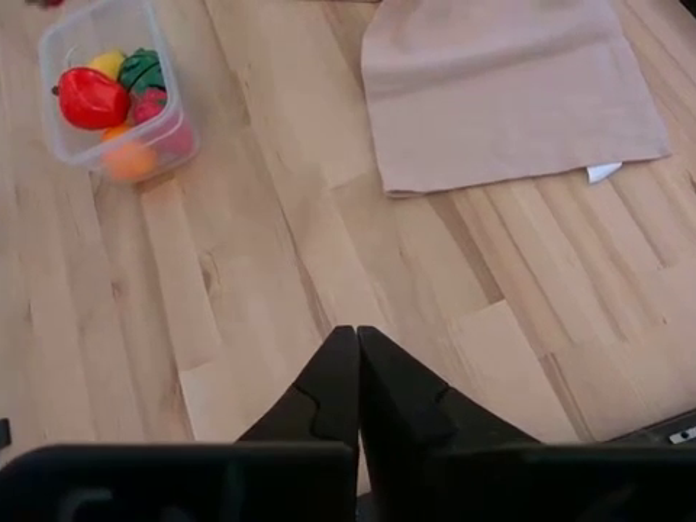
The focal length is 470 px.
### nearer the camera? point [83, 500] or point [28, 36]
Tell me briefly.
Of point [83, 500] and point [28, 36], the shallower in depth is point [83, 500].

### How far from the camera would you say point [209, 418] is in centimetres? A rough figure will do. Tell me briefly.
Point [209, 418] appears at a camera distance of 39 cm.

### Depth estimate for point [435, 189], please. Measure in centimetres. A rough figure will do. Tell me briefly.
Point [435, 189] sits 41 cm from the camera.

